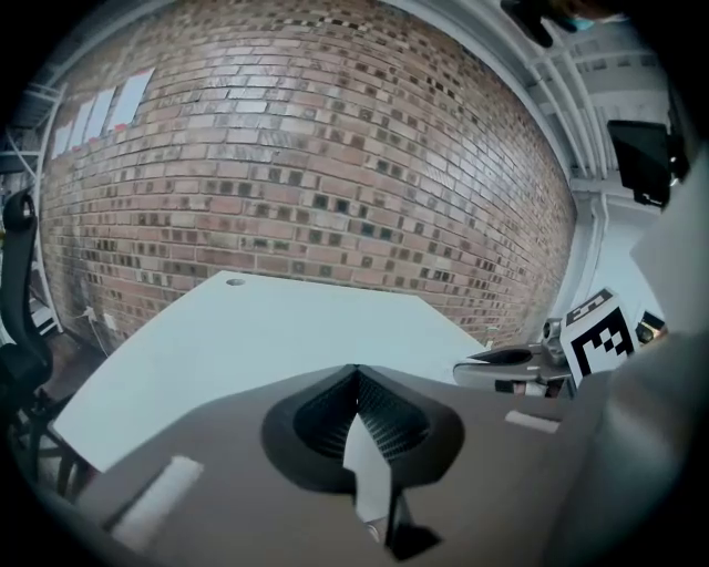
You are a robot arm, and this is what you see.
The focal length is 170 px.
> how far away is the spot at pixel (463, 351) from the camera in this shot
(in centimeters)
35.8 centimetres
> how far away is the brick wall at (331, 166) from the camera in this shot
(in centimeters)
49.9 centimetres
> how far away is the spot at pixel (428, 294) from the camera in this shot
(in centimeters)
77.5 centimetres
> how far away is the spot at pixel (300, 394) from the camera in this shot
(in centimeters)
6.8 centimetres
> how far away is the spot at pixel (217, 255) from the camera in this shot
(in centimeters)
49.6 centimetres
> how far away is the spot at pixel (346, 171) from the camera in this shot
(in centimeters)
51.5 centimetres
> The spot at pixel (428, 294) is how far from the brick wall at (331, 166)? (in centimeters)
68.7 centimetres
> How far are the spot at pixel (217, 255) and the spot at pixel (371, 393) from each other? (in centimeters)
66.2 centimetres
